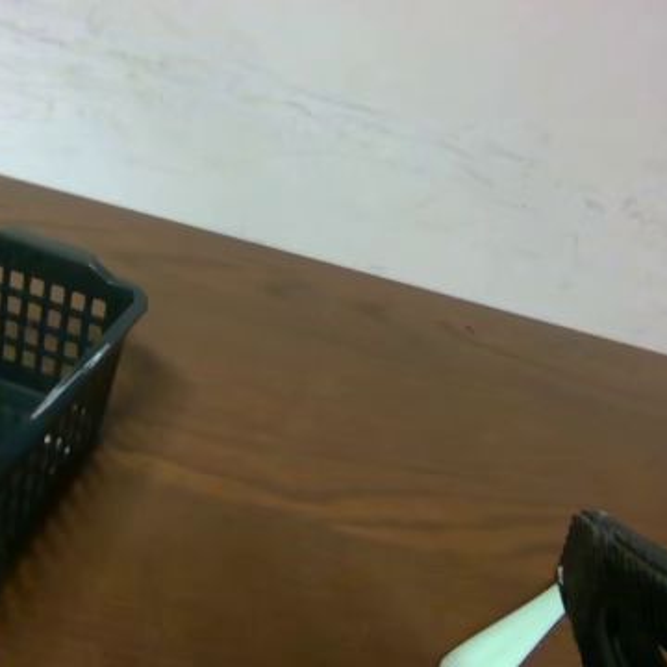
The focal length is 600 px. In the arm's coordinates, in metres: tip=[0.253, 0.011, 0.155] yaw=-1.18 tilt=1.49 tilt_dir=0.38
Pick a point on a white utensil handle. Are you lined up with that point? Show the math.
White utensil handle: at (504, 634)
Going straight down, the gripper lands: below the image
Gap right in the image ≈ 0.147 m
Gap up in the image ≈ 0.119 m
Image right, in the arm's axes = (cos(yaw), sin(yaw)) = (cos(-1.18), sin(-1.18)) = (0.381, -0.925)
Image up, in the arm's axes = (-sin(yaw), cos(yaw)) = (0.925, 0.381)
Move = gap right * image right + gap up * image up = 0.147 * (0.381, -0.925) + 0.119 * (0.925, 0.381) = (0.166, -0.091) m
Goal = tip + move = (0.253, 0.011) + (0.166, -0.091) = (0.419, -0.080) m
Length of the move = sqrt(0.166^2 + (-0.091)^2) = 0.189 m
Lined up (within 0.02 m)? 0.189 >= 0.02, so no
